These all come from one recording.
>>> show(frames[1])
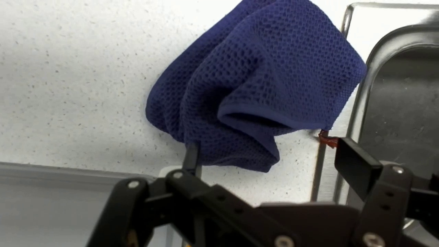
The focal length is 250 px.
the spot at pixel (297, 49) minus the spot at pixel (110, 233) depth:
14.1 centimeters.
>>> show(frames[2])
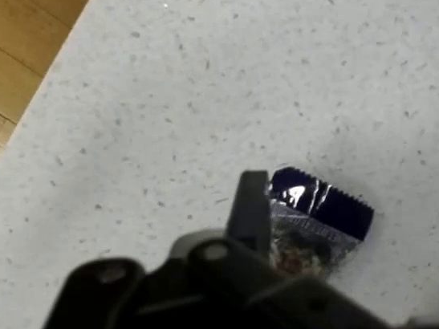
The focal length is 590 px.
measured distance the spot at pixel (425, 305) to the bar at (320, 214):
6.6 centimeters.
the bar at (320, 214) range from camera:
24.0 centimeters.
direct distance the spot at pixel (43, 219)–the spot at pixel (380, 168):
15.1 centimeters.
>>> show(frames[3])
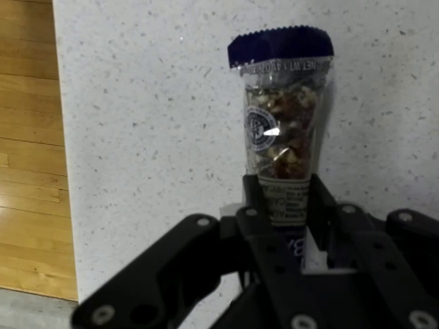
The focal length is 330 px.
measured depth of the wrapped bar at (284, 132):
14.6 centimeters.
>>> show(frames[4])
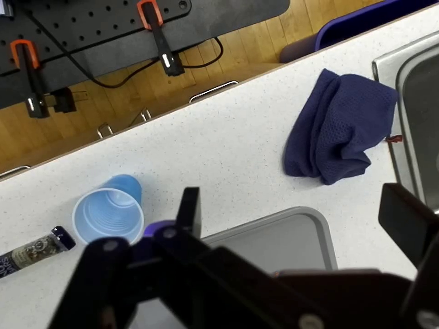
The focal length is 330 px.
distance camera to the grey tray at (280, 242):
62.5 centimeters.
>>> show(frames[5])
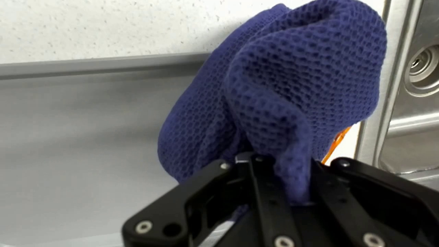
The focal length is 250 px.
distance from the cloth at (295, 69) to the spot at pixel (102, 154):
28.6 centimeters.
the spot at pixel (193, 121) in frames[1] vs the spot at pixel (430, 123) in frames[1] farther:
The spot at pixel (430, 123) in frames[1].
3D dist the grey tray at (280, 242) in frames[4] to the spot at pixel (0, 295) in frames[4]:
50.0 centimeters.
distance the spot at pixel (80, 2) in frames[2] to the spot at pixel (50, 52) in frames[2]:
11.9 centimeters.
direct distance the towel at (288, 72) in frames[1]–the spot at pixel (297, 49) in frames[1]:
2.7 centimeters.
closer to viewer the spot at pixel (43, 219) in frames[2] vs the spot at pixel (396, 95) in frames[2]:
The spot at pixel (396, 95) in frames[2].
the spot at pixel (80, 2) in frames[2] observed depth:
114.9 centimeters.
